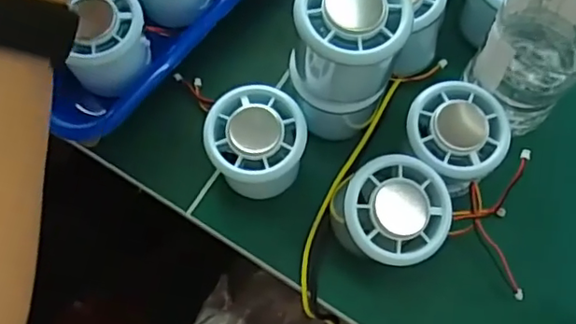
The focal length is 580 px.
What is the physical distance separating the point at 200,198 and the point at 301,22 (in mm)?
144

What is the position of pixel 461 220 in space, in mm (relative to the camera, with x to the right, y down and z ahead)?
(102, 34, 337)

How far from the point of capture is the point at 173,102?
39.0 cm

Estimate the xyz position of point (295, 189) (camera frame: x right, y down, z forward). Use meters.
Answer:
(0.005, 0.017, 0.373)

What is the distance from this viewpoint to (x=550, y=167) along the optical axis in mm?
482

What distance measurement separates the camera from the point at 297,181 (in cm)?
37.4

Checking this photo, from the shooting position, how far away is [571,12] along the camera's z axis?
0.326 metres

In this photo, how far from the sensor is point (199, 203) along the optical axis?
37.1 centimetres

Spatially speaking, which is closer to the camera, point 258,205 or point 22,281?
point 22,281

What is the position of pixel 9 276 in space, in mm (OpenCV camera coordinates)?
(-131, 54, 283)

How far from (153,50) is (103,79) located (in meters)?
0.037

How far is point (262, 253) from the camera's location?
0.366 m

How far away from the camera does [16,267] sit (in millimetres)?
285

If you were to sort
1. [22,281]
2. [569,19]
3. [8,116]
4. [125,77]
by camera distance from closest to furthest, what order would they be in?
[8,116] < [22,281] < [569,19] < [125,77]

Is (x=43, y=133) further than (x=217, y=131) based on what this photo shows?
No

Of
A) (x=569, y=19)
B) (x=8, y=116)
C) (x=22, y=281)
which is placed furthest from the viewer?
(x=569, y=19)

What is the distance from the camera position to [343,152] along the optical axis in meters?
0.374

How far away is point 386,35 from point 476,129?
0.085 m

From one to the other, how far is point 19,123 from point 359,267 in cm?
20.8

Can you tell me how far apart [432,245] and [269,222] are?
4.33 inches

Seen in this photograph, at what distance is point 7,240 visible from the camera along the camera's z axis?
0.914 feet

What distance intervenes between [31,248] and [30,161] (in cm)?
4.5

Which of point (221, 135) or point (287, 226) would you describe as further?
point (287, 226)
